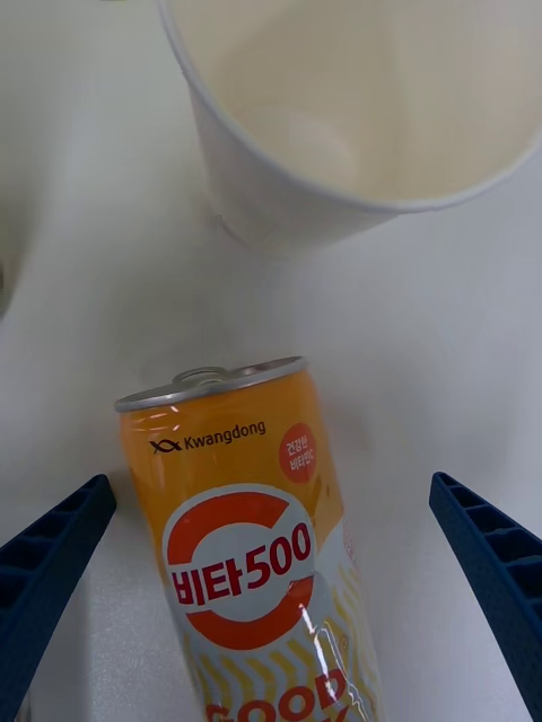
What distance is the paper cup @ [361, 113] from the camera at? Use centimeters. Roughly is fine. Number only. 14
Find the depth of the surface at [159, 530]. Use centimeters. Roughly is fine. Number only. 10
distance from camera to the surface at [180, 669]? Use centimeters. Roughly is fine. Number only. 14
